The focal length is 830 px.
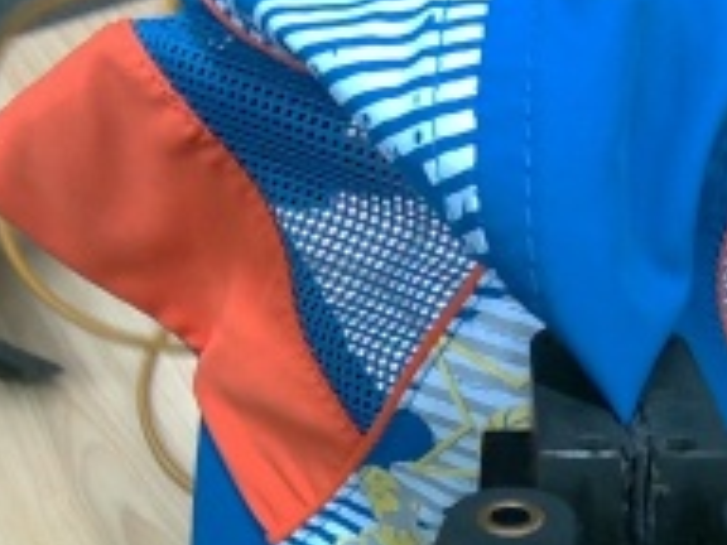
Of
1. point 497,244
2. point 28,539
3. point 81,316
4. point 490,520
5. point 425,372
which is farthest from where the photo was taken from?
point 81,316

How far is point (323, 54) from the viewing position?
0.100 meters

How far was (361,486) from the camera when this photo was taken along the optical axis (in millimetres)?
128

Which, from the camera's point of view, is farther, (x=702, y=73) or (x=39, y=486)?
(x=39, y=486)

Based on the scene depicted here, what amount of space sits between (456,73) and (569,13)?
0.018 m

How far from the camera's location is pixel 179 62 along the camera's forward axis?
12.4 cm

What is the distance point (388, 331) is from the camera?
122 mm

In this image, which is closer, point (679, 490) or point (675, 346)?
point (679, 490)

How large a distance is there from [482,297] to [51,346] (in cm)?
42.0

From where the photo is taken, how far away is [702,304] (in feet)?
0.371

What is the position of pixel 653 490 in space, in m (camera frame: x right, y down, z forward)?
(0.028, 0.021, 0.075)

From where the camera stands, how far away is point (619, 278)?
9.0 cm

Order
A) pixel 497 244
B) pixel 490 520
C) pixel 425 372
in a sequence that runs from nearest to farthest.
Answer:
pixel 490 520
pixel 497 244
pixel 425 372

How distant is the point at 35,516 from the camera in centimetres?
43.5

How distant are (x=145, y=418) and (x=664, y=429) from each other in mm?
409

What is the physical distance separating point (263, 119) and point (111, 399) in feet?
1.238

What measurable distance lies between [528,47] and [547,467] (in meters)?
0.050

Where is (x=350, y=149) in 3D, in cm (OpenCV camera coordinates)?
(-0.1, -1.7, 11.7)

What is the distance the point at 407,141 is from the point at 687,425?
44mm

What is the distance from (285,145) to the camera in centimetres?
12.1

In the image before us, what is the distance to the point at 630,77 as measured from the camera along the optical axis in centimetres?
9.8

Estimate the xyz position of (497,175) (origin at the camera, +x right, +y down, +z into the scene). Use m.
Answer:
(0.015, -0.011, 0.093)

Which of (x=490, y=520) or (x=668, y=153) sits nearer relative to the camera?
(x=490, y=520)
